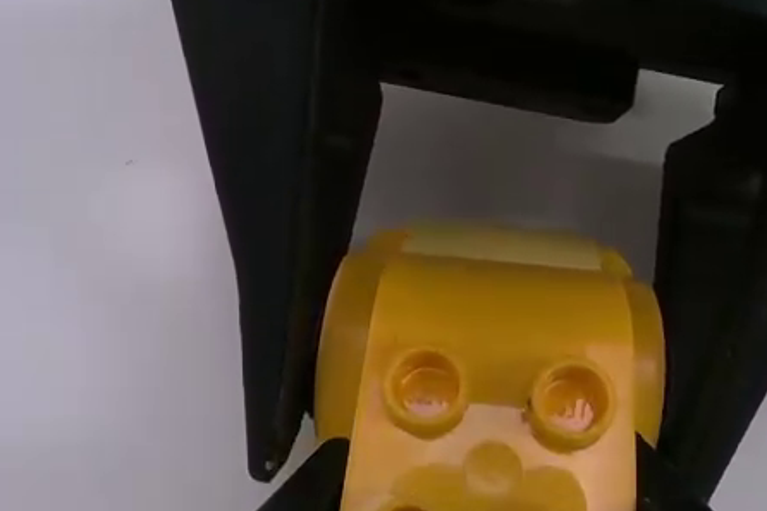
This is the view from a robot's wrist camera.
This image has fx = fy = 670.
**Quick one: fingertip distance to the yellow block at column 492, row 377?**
About 21 mm straight-line.

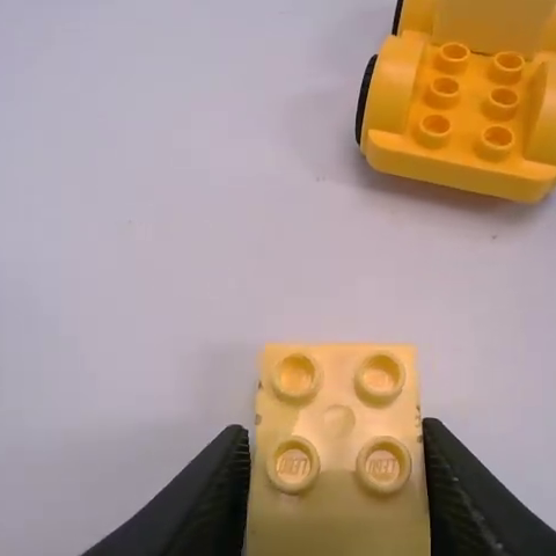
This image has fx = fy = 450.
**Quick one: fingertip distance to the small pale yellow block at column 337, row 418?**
About 10 mm straight-line.

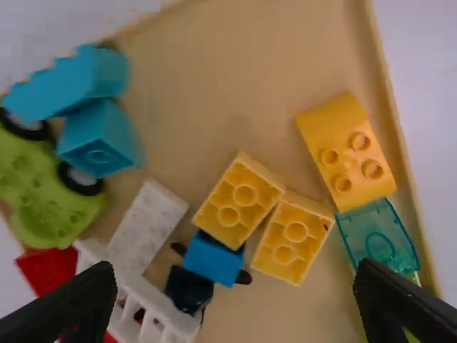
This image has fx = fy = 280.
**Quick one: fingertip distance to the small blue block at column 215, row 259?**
About 70 mm straight-line.

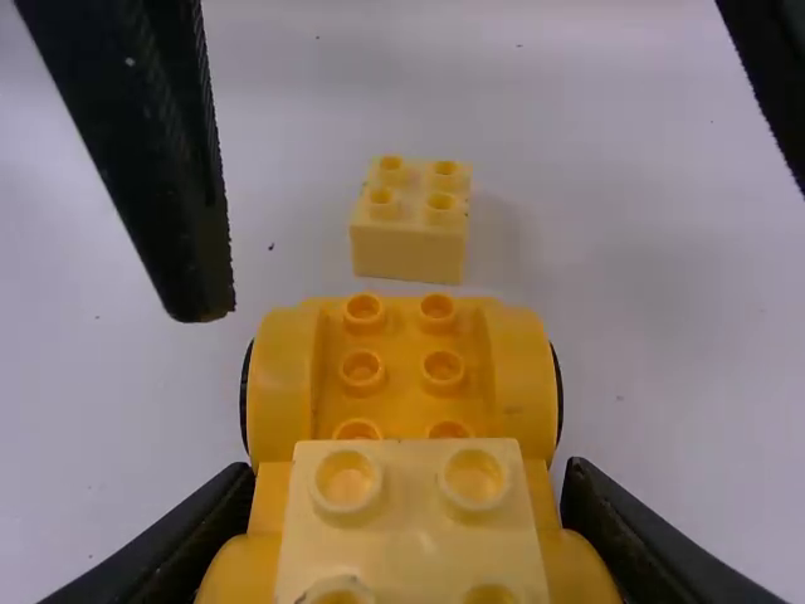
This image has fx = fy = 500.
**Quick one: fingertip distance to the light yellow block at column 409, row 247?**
About 68 mm straight-line.

